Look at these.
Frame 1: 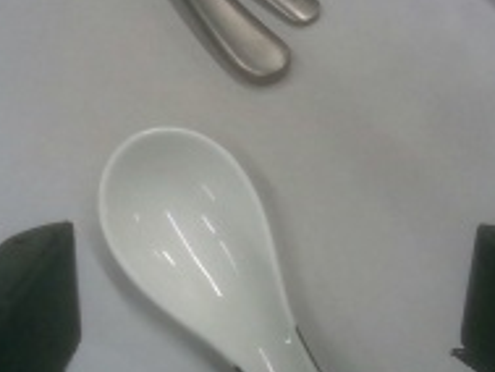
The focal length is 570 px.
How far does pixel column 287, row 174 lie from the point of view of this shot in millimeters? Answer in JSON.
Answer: {"result_mm": 177}
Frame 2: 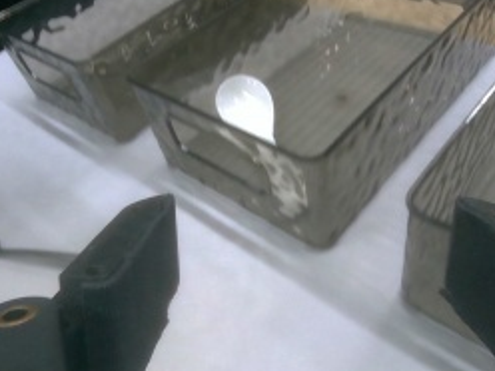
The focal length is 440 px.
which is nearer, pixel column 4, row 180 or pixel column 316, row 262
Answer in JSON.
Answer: {"result": "pixel column 316, row 262"}
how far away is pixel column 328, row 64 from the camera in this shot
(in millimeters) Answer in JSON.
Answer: {"result_mm": 381}
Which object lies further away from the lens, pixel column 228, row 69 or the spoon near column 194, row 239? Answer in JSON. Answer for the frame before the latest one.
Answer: {"result": "pixel column 228, row 69"}
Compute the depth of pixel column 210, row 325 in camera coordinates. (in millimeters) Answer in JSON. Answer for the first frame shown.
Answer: {"result_mm": 149}
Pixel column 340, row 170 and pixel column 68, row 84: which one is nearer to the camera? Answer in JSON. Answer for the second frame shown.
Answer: {"result": "pixel column 340, row 170"}
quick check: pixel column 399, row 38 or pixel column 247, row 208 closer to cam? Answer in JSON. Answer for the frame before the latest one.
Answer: {"result": "pixel column 247, row 208"}
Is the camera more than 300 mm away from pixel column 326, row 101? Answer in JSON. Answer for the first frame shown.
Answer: {"result": false}
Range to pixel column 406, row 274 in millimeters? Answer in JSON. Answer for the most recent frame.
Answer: {"result_mm": 207}
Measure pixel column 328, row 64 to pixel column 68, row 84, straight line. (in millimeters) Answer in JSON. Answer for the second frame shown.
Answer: {"result_mm": 215}
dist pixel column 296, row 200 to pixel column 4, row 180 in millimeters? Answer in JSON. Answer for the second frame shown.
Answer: {"result_mm": 252}
